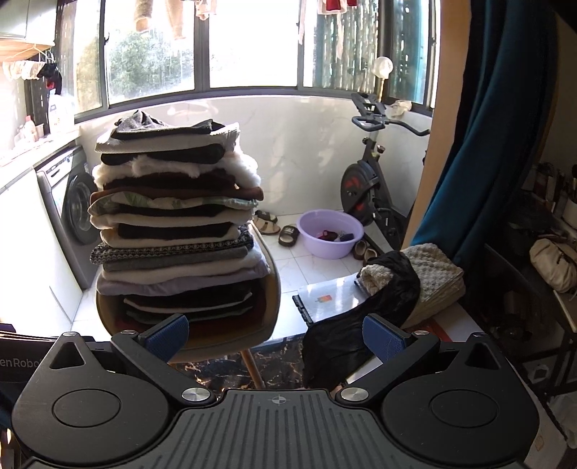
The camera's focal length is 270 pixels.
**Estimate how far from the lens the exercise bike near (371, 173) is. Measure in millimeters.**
It's about 1671 mm away.

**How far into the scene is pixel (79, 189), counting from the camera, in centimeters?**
It's about 135.6 cm away.

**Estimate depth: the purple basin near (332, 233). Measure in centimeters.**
It's 197.8 cm away.

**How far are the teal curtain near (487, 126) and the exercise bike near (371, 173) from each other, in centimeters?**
About 119.2 cm.

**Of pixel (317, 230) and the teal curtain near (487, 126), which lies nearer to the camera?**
The teal curtain near (487, 126) is closest.

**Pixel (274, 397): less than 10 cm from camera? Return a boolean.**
true

